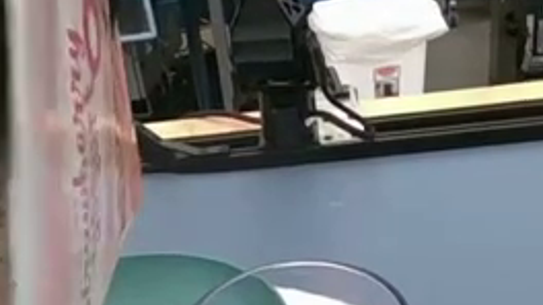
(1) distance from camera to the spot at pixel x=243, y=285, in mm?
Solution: Measured from the camera, the spot at pixel x=243, y=285 is 268 millimetres away.
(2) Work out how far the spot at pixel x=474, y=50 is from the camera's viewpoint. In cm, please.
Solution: The depth of the spot at pixel x=474, y=50 is 357.9 centimetres.
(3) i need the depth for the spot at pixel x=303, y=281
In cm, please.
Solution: Seen from the camera, the spot at pixel x=303, y=281 lies at a depth of 27.2 centimetres.
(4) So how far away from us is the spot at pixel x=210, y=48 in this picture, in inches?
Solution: Relative to the camera, the spot at pixel x=210, y=48 sits at a depth of 117.8 inches.
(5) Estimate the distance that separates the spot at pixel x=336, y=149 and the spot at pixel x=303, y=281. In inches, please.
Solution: Straight-line distance, the spot at pixel x=336, y=149 to the spot at pixel x=303, y=281: 17.5 inches.
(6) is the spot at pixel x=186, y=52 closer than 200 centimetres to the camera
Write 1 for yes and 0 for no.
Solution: 0
